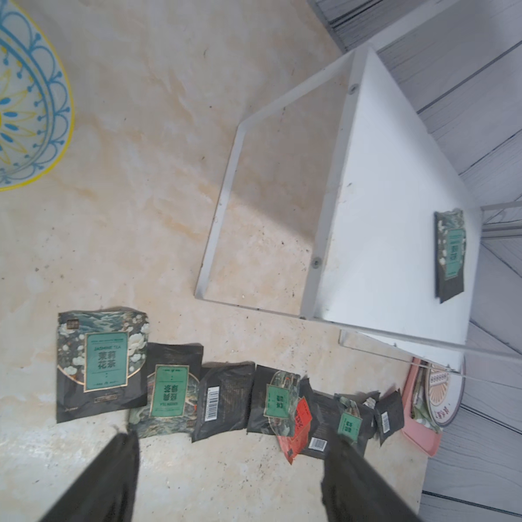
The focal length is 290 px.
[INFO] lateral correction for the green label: Right by 24 cm
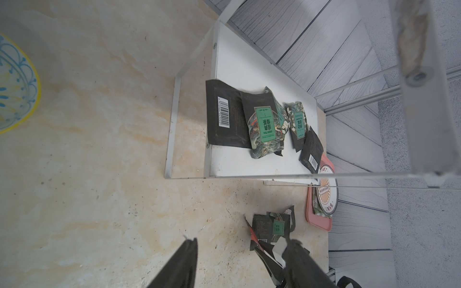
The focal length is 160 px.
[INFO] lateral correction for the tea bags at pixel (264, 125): Right by 4 cm
